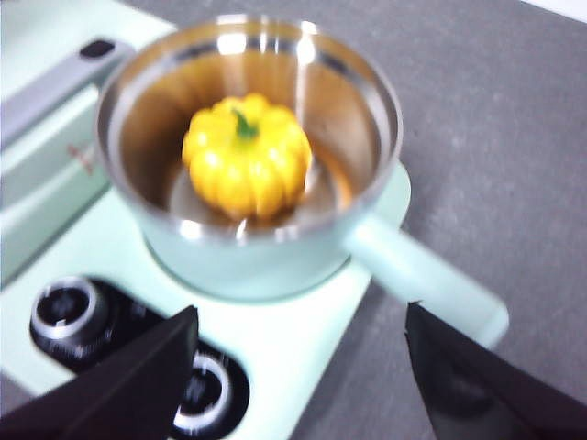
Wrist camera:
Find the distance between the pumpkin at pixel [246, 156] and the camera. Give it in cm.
24.6cm
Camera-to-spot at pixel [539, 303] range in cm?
32.1cm
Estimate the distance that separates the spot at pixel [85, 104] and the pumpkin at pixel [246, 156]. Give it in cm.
11.6cm
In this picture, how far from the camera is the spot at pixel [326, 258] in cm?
21.8cm
